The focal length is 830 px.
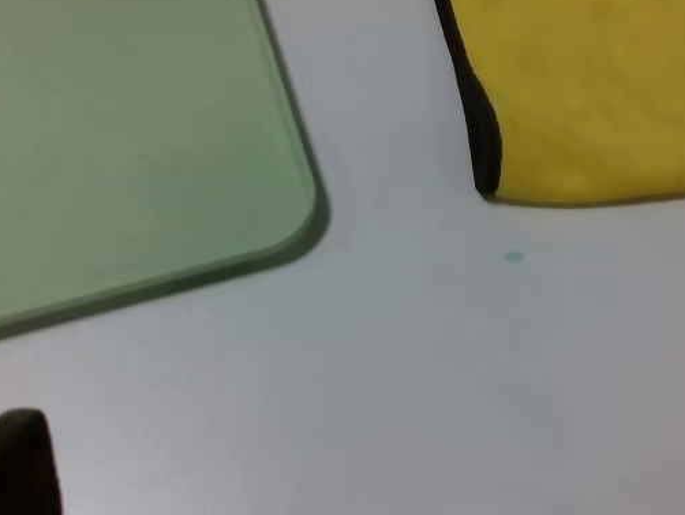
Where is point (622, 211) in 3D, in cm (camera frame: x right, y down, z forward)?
(13.1, -2.2, 38.8)

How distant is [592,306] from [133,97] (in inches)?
9.65

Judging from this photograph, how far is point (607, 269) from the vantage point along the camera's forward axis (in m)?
0.373

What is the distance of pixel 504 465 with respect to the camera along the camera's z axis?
1.094 ft

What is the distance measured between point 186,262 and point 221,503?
0.107 meters

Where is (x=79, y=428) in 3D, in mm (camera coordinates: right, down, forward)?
(-110, 72, 353)

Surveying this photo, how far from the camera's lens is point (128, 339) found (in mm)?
372

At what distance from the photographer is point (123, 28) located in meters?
0.443

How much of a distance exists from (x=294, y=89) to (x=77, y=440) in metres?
0.204

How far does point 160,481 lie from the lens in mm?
339

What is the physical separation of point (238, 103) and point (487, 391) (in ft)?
0.615

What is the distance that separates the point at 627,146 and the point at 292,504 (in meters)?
0.226

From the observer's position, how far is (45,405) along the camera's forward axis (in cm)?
35.9

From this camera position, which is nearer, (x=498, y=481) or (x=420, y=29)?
(x=498, y=481)

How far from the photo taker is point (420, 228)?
39.0cm

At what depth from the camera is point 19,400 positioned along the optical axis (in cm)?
36.0

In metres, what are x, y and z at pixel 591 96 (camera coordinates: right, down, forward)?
(0.123, -0.080, 0.410)

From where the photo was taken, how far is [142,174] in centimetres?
40.0

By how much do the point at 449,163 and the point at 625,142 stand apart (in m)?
0.084
